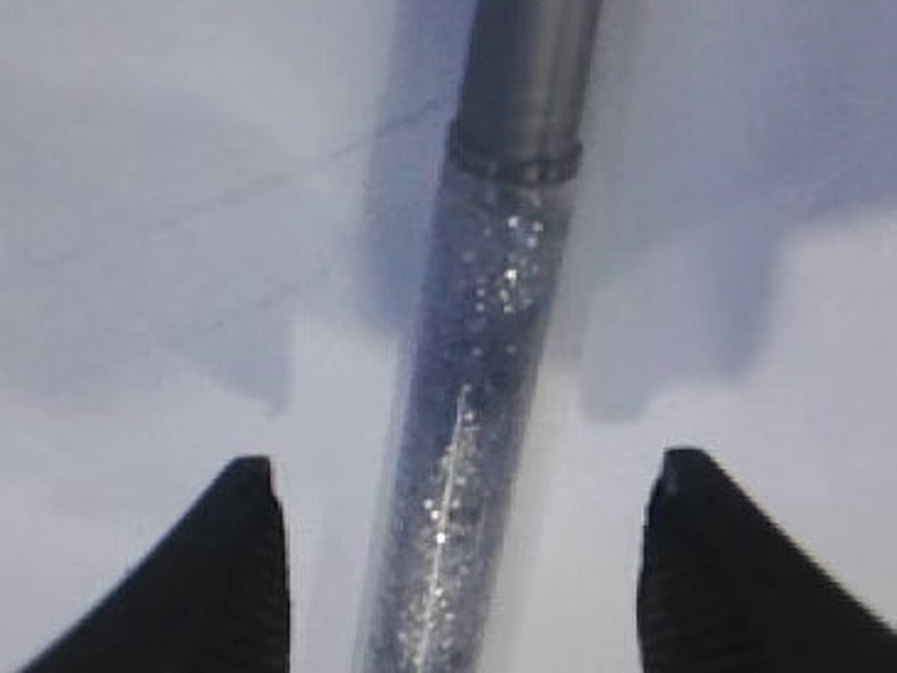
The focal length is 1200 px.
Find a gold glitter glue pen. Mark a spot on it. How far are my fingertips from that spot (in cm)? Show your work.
Where the fingertips would meet: at (458, 488), depth ~ 12.1 cm
Gold glitter glue pen: at (505, 195), depth ~ 12.3 cm
Ahead = object depth - fingertip depth = 12.3 - 12.1 = 0.2 cm
Right of the fingertips ~ 0.5 cm
Down from the fingertips ~ -3.0 cm
Total distance = sqrt(ahead**2 + right**2 + down**2) = sqrt(0.2**2 + 0.5**2 + (-3.0)**2) = 3.0 cm
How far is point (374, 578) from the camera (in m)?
0.157
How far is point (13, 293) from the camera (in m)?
0.146
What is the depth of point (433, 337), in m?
0.135
